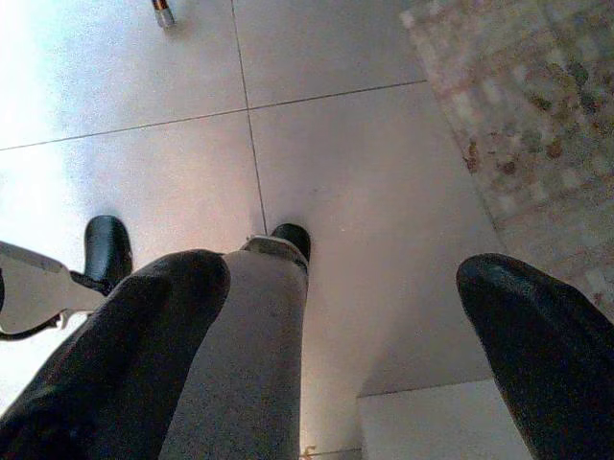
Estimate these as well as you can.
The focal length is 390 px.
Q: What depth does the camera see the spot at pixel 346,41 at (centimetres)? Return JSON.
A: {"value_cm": 60.2}
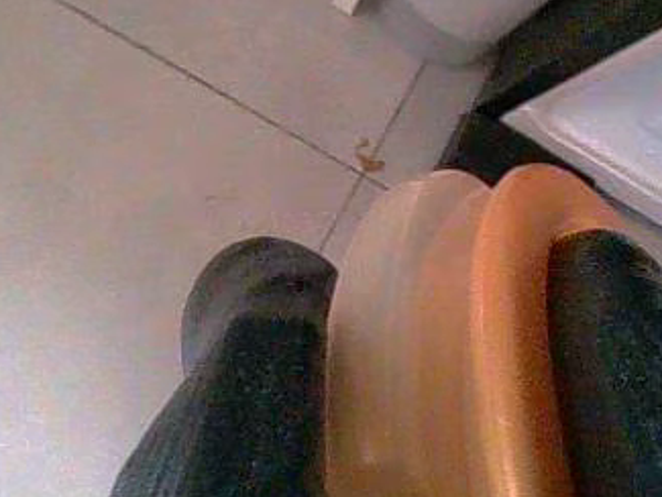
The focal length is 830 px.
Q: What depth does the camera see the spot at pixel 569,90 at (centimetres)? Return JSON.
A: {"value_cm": 52.2}
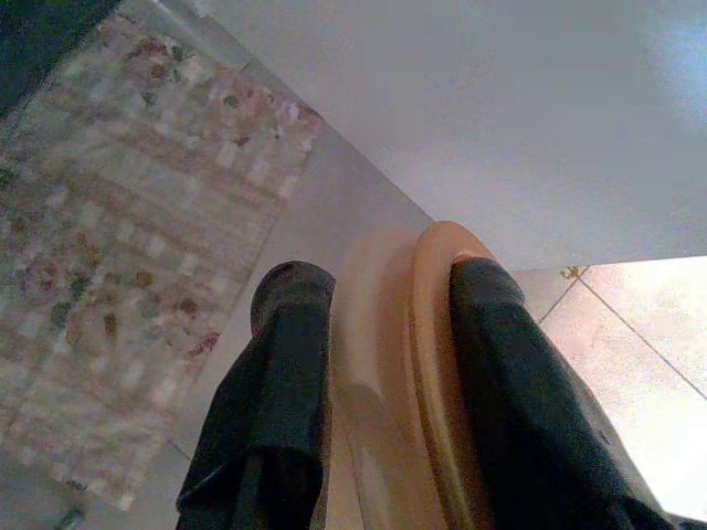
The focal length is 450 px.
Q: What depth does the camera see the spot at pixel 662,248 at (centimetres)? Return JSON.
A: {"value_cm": 32.6}
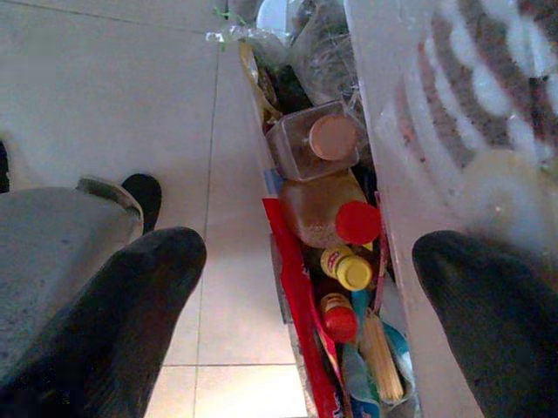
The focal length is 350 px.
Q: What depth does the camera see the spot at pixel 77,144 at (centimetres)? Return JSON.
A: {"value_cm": 57.1}
